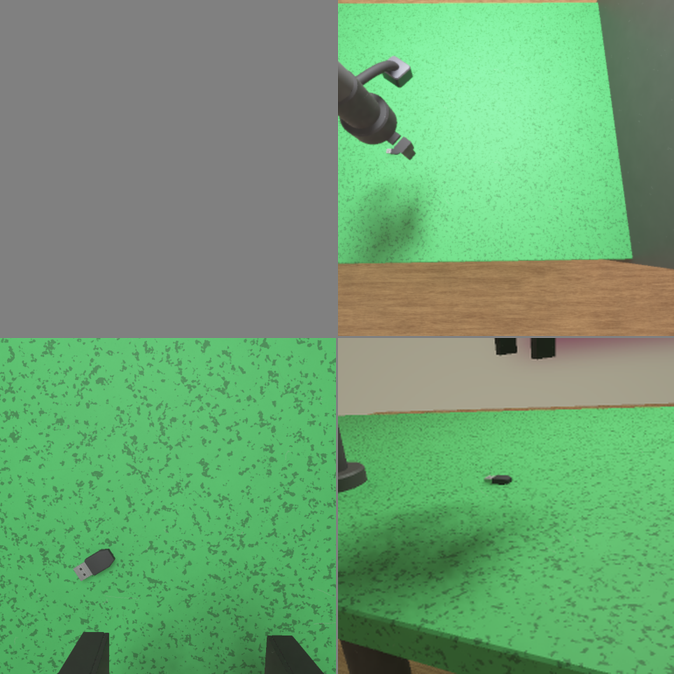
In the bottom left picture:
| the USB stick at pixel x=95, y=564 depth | 0.276 metres. |
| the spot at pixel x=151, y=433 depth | 0.266 metres. |
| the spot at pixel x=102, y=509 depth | 0.276 metres. |
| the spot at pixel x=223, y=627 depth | 0.286 metres. |
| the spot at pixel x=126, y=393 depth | 0.263 metres. |
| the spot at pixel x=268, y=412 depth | 0.259 metres. |
